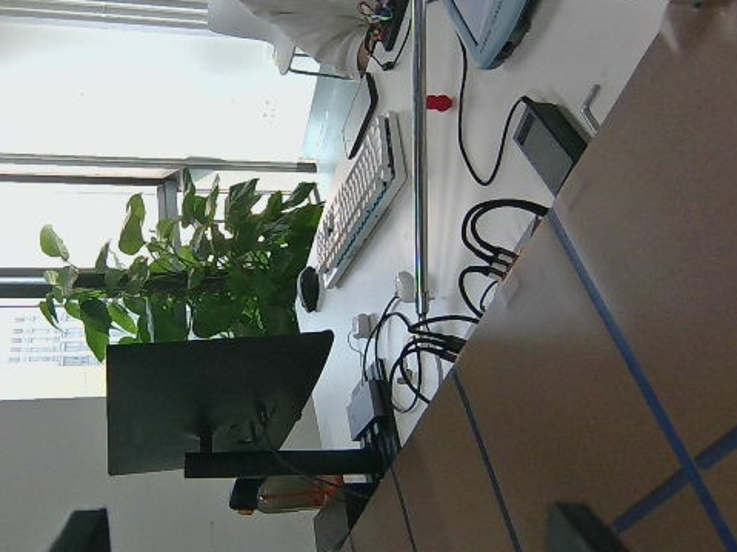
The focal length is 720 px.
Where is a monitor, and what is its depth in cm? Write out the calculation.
Pixel: (216, 402)
Edges: (106, 411), (310, 398)
Size in the image = sqrt((310 - 106)^2 + (411 - 398)^2) = 204 px
Actual size: about 31.6 cm
Distance from the camera = focal length * actual size / size in the image = 720 * 31.6 / 204 = 111.5 cm
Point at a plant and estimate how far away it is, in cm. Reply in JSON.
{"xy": [193, 272], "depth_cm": 303.9}
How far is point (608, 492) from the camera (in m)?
0.534
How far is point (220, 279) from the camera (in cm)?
308.6
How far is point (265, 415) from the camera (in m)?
1.163
